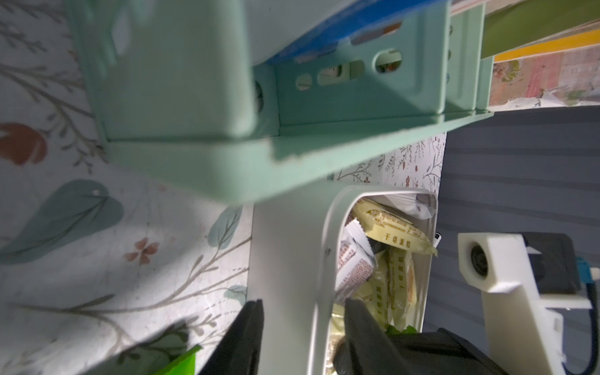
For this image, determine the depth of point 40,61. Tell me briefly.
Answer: 68 millimetres or so.
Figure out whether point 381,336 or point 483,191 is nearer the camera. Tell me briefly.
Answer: Point 381,336 is closer.
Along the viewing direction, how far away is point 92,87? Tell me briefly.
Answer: It's 73 millimetres away.
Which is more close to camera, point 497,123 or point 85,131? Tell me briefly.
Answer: Point 85,131.
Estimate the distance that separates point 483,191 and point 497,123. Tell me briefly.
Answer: I get 140 millimetres.
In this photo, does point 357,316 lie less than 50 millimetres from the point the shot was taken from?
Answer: no
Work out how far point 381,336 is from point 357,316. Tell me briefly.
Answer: Around 11 millimetres, point to point.
